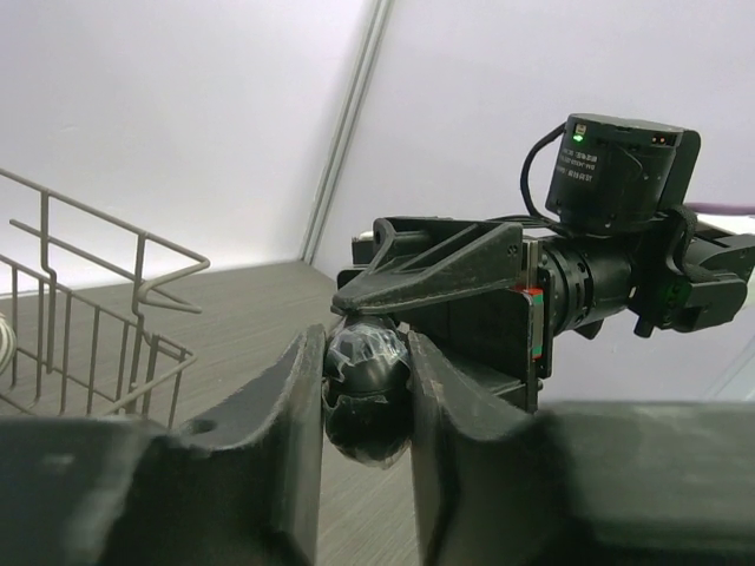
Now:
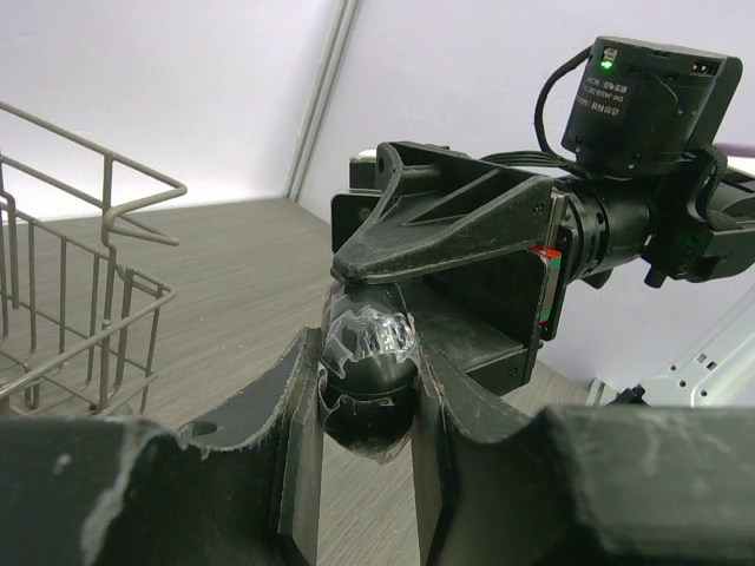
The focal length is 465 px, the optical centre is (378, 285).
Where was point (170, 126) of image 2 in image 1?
[194, 199]
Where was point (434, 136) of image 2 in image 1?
[441, 199]
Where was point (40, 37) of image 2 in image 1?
[84, 129]
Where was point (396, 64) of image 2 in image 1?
[403, 135]
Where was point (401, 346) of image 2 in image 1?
moved
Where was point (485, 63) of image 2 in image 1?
[485, 131]
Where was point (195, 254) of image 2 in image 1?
[215, 317]
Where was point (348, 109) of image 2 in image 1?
[359, 177]
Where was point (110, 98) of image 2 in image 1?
[141, 177]
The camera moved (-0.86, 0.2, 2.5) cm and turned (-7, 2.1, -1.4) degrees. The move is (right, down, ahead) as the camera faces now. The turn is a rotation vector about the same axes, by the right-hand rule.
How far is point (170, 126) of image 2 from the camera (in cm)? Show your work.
Same point in image 1: (194, 199)
Lens distortion: small
Corrected for the turn = (194, 199) rotated by (7, -2.1, 1.4) degrees = (171, 132)
Disparity in y = 132 − 126 = 6 px, too small to triangulate
Depth by eye ≈ 72.5 cm
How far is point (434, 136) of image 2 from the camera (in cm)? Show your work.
Same point in image 1: (441, 199)
Lens distortion: small
Corrected for the turn = (441, 199) rotated by (7, -2.1, 1.4) degrees = (428, 141)
Disparity in x = 428 − 434 = -6 px, too small to triangulate
Depth by eye ≈ 84.2 cm
